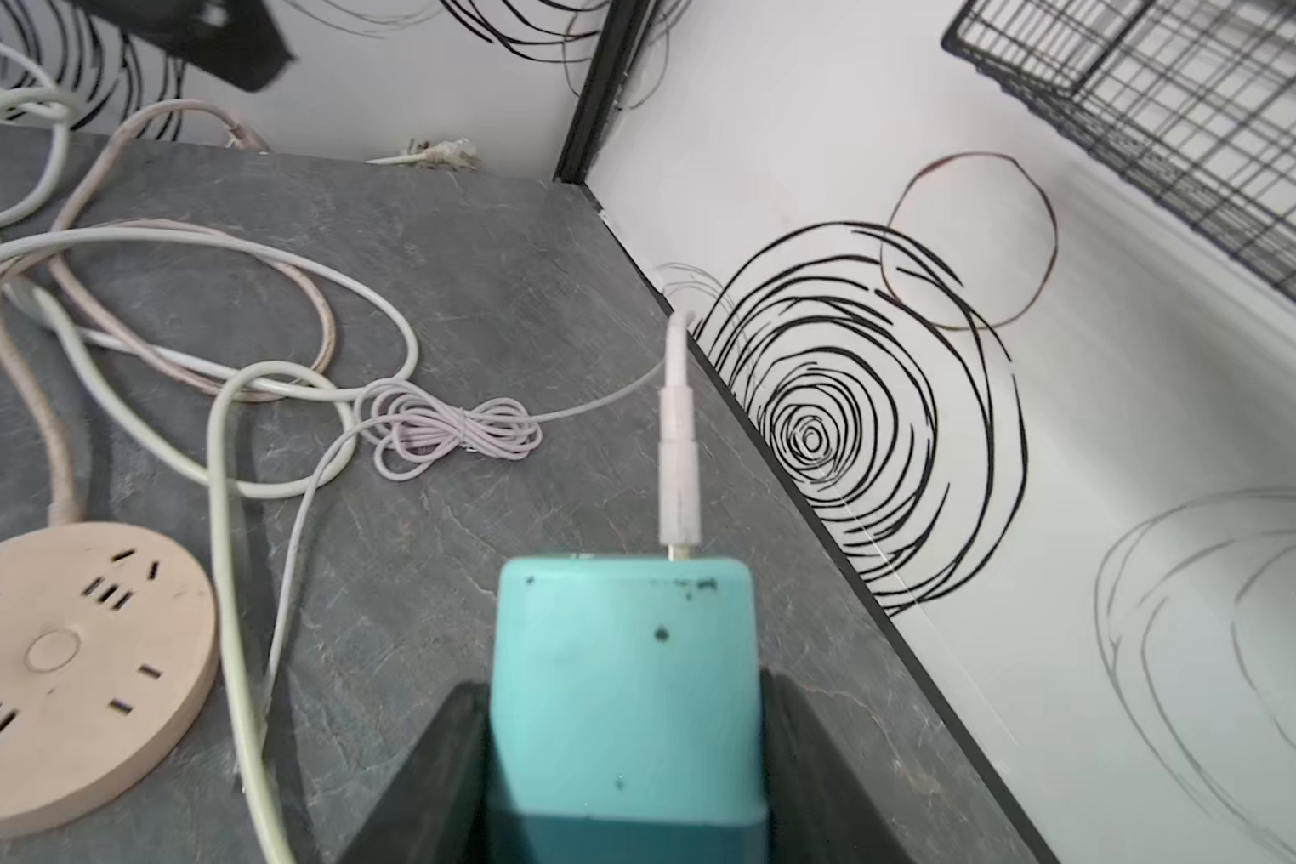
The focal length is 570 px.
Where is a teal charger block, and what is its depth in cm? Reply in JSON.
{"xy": [627, 769], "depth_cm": 7.9}
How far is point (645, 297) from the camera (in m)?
0.587
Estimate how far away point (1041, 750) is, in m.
0.392
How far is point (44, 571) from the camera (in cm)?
22.7
